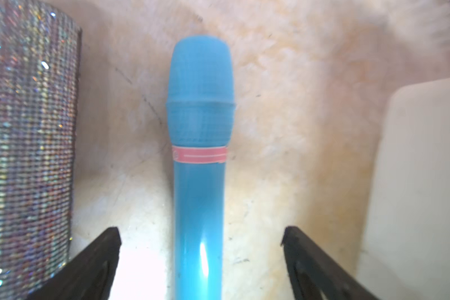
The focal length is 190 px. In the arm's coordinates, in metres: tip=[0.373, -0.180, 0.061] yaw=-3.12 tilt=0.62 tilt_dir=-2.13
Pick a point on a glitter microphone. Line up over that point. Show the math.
Glitter microphone: at (24, 138)
Going straight down, the gripper lands at: (187, 217)
Error right in the image ≈ -0.079 m
Error up in the image ≈ 0.047 m
Image right, in the arm's axes = (cos(yaw), sin(yaw)) = (cos(-3.12), sin(-3.12)) = (-1.000, -0.022)
Image up, in the arm's axes = (-sin(yaw), cos(yaw)) = (0.022, -1.000)
Move = error right · image right + error up · image up = -0.079 · (-1.000, -0.022) + 0.047 · (0.022, -1.000) = (0.080, -0.045) m
Target = tip + move = (0.373, -0.180) + (0.080, -0.045) = (0.453, -0.225) m
Distance to move = √(0.080² + (-0.045)²) = 0.092 m
Already lined up (within 0.02 m)? 0.092 ≥ 0.02, so no
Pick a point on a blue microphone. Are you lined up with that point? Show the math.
Blue microphone: at (200, 126)
Going straight down, the gripper lands at: (187, 217)
Error right in the image ≈ 0.004 m
Error up in the image ≈ 0.053 m
Image right, in the arm's axes = (cos(yaw), sin(yaw)) = (cos(-3.12), sin(-3.12)) = (-1.000, -0.022)
Image up, in the arm's axes = (-sin(yaw), cos(yaw)) = (0.022, -1.000)
Move = error right · image right + error up · image up = 0.004 · (-1.000, -0.022) + 0.053 · (0.022, -1.000) = (-0.003, -0.053) m
Target = tip + move = (0.373, -0.180) + (-0.003, -0.053) = (0.370, -0.233) m
Distance to move = √((-0.003)² + (-0.053)²) = 0.053 m
Lined up (within 0.02 m)? 0.053 ≥ 0.02, so no
